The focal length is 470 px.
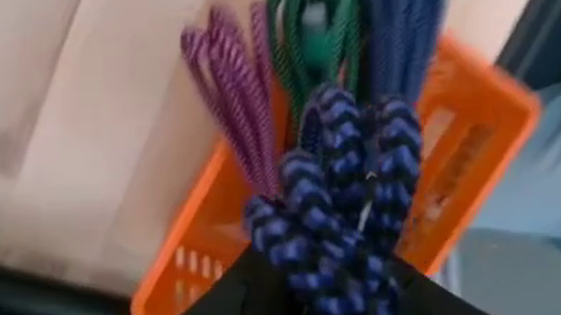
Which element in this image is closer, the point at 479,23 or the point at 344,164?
the point at 344,164

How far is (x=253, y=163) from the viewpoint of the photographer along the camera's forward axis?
128 mm

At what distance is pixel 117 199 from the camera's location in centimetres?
22.3

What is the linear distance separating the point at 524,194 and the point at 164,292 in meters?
0.529

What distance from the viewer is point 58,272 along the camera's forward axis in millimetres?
226

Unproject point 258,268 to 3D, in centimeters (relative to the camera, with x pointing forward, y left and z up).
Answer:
(7.7, 0.4, -1.8)

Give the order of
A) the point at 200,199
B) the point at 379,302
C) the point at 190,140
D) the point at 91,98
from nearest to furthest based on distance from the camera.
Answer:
the point at 379,302 → the point at 200,199 → the point at 91,98 → the point at 190,140

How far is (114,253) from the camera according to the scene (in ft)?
0.761

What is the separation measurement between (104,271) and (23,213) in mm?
48

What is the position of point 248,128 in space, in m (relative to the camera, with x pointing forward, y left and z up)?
(0.133, 0.009, 0.008)

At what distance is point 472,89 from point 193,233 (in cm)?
13.6

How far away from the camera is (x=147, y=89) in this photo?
211mm

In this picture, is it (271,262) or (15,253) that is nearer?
(271,262)

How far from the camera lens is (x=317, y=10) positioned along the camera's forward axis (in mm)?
127

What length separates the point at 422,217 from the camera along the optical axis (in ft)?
0.711

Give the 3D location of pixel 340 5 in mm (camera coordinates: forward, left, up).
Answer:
(125, -16, 41)

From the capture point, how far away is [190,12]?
0.205 metres

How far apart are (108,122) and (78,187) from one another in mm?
34

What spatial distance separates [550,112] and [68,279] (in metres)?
0.564

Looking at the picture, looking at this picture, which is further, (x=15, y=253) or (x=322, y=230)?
(x=15, y=253)

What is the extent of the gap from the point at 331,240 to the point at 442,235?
5.77 inches

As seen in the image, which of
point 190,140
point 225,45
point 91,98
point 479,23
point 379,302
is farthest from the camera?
point 479,23

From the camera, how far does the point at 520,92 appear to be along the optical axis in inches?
7.79
